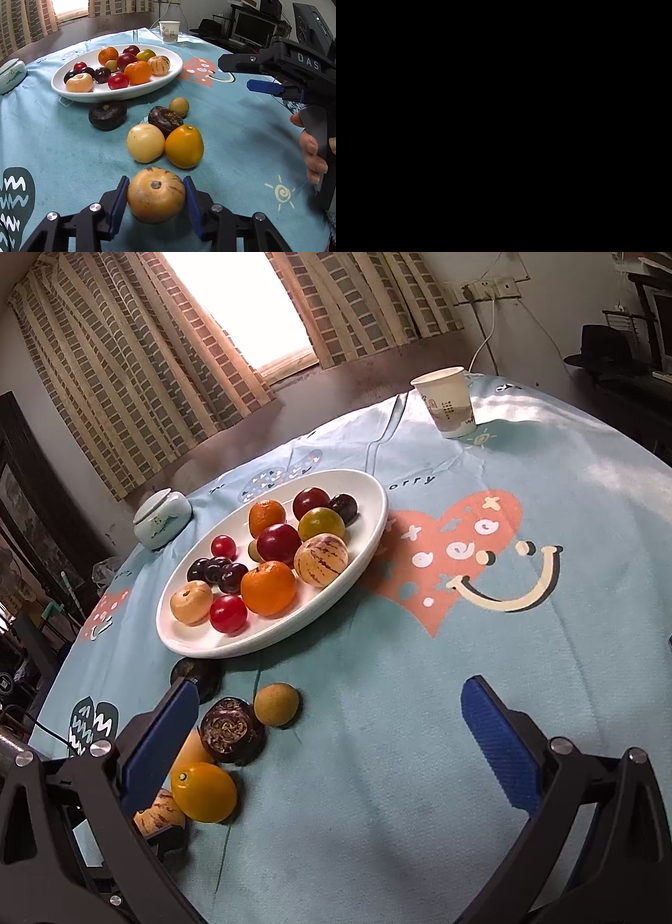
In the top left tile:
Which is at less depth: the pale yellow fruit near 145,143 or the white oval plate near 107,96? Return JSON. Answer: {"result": "pale yellow fruit"}
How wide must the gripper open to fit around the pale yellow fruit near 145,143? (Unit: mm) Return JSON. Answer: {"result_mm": 37}
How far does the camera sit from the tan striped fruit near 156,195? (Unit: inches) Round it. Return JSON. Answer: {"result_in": 4}
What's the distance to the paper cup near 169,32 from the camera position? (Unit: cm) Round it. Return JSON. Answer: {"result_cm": 40}
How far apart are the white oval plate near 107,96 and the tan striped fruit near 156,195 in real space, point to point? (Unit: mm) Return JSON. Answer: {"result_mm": 138}
